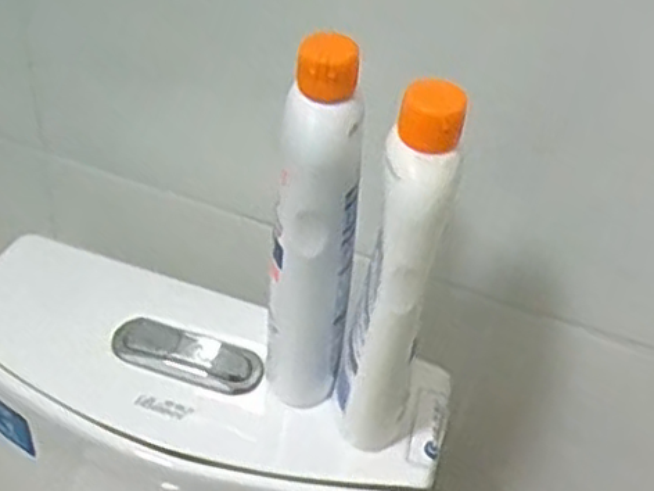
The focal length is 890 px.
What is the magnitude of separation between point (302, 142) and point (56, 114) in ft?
1.277

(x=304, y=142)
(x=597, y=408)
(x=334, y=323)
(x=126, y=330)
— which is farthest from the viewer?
(x=597, y=408)

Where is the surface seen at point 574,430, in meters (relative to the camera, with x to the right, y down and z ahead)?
(0.207, 0.155, 0.755)

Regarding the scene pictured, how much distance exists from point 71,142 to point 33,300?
7.38 inches

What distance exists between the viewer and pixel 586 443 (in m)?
0.753

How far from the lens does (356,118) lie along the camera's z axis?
1.540ft

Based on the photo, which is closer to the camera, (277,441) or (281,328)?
(281,328)

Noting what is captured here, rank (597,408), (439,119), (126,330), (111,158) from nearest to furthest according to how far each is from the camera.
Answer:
(439,119), (126,330), (597,408), (111,158)

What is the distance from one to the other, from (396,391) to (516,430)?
0.275 m

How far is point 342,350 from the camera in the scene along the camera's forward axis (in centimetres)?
58.4

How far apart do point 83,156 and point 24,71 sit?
6.75 inches

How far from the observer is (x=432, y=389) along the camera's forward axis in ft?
2.034

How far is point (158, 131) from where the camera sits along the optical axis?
905 mm

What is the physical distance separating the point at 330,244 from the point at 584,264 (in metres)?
0.397

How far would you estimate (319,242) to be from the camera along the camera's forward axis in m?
0.499

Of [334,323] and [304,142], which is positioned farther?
[334,323]

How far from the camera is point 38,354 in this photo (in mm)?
736

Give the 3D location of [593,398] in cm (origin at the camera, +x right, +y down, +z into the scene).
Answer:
(22.0, 12.6, 74.4)

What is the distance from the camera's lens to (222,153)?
990mm

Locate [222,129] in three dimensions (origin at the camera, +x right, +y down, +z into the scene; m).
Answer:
(-0.114, -0.127, 0.974)

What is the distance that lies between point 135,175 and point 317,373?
1.421 feet

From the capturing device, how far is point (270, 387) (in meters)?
0.601

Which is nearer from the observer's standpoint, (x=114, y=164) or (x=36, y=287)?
(x=36, y=287)
